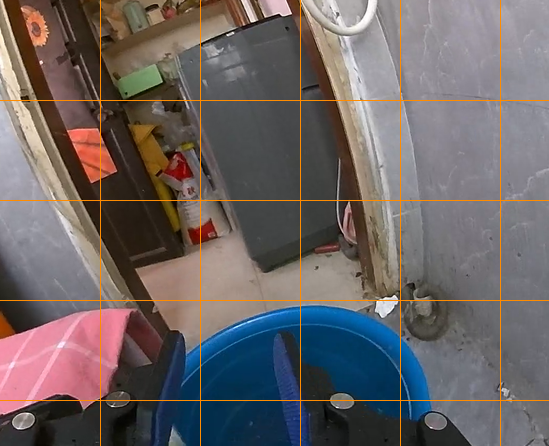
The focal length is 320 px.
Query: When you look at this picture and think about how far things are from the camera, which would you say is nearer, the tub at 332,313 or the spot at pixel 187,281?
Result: the tub at 332,313
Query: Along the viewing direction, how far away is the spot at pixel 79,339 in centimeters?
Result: 26.3 centimetres
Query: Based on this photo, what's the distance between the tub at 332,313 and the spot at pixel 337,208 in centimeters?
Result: 87.5 centimetres
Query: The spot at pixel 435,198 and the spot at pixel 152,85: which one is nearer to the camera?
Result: the spot at pixel 435,198
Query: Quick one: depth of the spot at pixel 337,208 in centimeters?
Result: 117.1 centimetres
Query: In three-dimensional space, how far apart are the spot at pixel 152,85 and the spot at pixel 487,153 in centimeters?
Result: 161.5 centimetres
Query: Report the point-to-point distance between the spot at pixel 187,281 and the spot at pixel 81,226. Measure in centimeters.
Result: 74.2 centimetres
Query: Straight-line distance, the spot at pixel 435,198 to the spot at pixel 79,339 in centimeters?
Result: 76.3 centimetres
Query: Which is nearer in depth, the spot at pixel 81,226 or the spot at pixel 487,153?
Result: the spot at pixel 487,153
